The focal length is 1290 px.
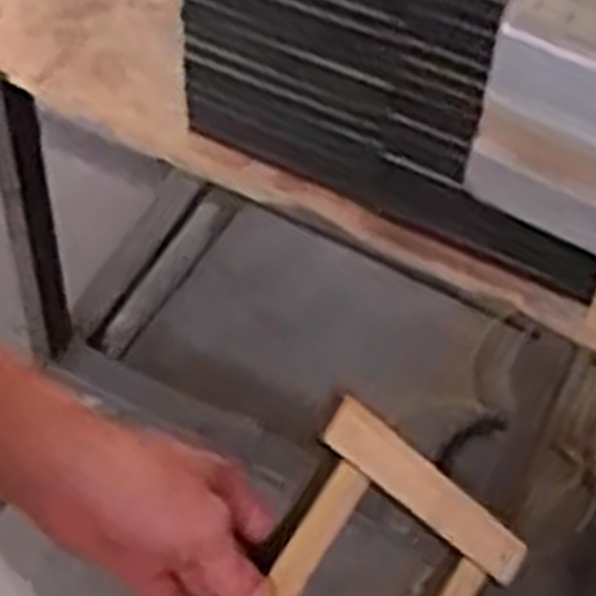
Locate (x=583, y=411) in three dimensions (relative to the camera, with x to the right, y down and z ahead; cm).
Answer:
(41.0, 16.5, 189.3)

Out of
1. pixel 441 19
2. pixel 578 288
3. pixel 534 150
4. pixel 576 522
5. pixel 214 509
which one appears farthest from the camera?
pixel 576 522

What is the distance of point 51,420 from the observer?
1.938ft

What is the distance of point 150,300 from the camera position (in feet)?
6.764

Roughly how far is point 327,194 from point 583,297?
232mm

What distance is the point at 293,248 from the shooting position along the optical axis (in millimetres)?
2075

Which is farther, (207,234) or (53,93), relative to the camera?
(207,234)

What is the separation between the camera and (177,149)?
3.768 ft

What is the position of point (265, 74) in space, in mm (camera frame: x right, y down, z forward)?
(-28, -181, 1060)

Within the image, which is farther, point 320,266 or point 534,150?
point 320,266

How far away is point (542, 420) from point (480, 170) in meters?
1.485

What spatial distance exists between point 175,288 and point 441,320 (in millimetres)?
421

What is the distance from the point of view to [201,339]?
1985mm

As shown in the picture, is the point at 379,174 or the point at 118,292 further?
the point at 118,292

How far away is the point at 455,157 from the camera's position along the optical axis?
3.311 feet

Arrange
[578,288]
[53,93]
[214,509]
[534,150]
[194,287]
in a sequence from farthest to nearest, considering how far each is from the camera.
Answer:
[194,287]
[53,93]
[578,288]
[214,509]
[534,150]

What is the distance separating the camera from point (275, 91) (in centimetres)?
106.7

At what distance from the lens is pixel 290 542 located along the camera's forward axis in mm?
674

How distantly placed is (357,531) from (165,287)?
1.994 ft

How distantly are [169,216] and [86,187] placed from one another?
0.160 m

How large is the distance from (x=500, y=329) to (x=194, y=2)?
1.031 m

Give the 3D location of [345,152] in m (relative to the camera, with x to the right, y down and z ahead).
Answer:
(0.039, -0.119, 1.073)

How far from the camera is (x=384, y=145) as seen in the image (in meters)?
1.045
